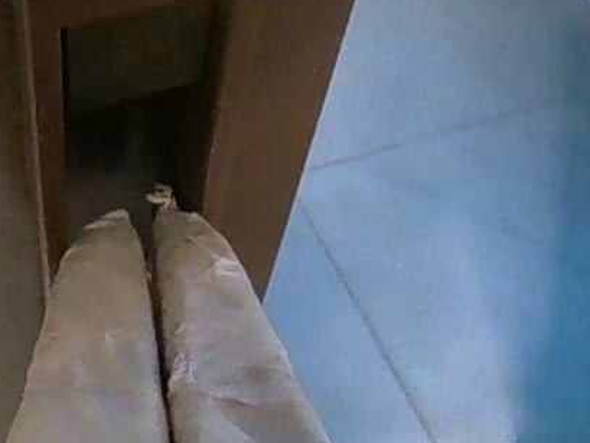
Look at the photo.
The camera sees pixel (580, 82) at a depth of 1730 mm.
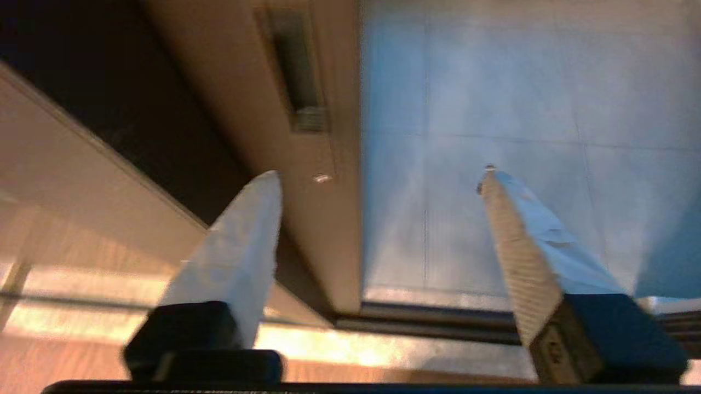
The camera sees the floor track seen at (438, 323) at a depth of 1124 mm.
